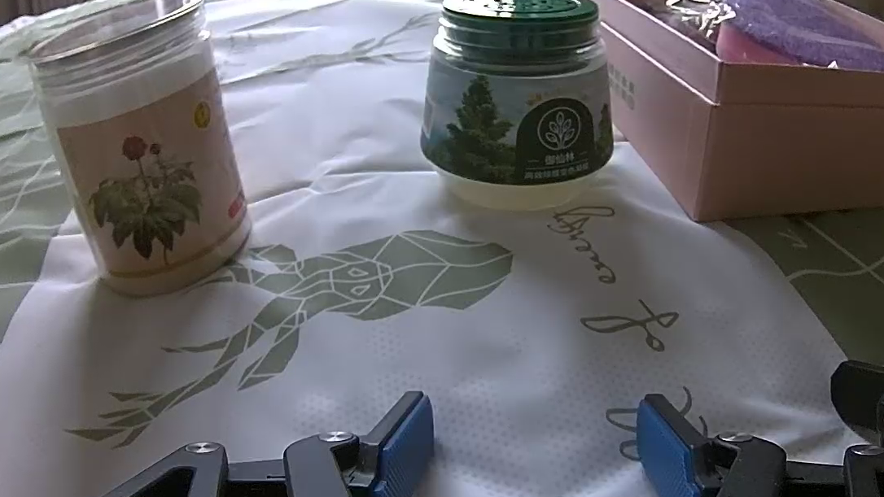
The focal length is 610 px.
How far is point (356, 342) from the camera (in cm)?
18.6
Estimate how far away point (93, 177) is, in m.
0.174
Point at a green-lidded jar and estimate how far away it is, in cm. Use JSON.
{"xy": [518, 99], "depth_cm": 22.5}
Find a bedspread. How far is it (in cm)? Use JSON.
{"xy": [529, 298], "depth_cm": 20.3}
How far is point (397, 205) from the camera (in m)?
0.250
